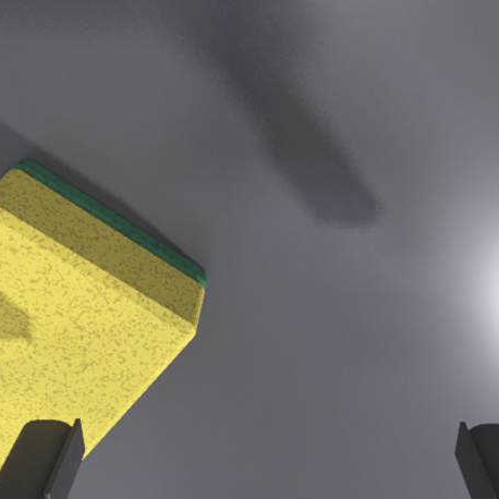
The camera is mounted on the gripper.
### What's the approach distance from the fingertips to point 107,474? (Unit: meters) Leave out the unit.
0.054

### How far must I translate sideways so my jaws align with point 295,473? (Unit: meters)
right by 0.009

### How big is the gap between the gripper tips and the sponge? (Unit: meters) Leave out the unit.
0.063

### To get the tool pointing straight at point 107,474, which way do I go and by how much? (Unit: meters)
left by 0.057, then down by 0.066

### In the direction the gripper is pointing, how far off is point 295,473? (Unit: meters) Leave out the unit.
0.051

